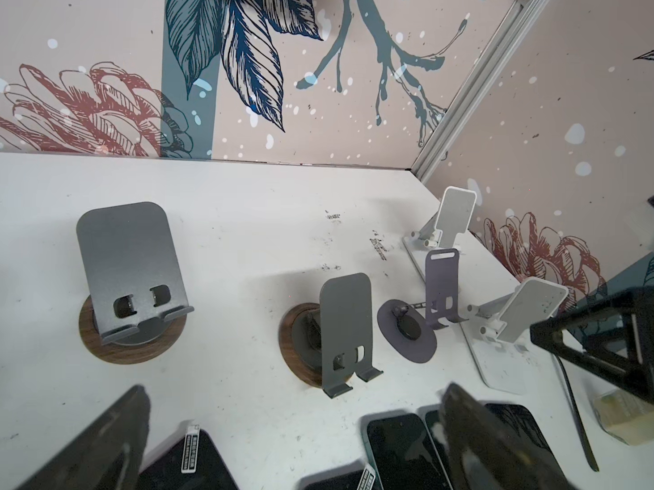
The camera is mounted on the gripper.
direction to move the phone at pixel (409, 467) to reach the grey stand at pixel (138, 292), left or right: left
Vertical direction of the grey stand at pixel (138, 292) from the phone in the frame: up
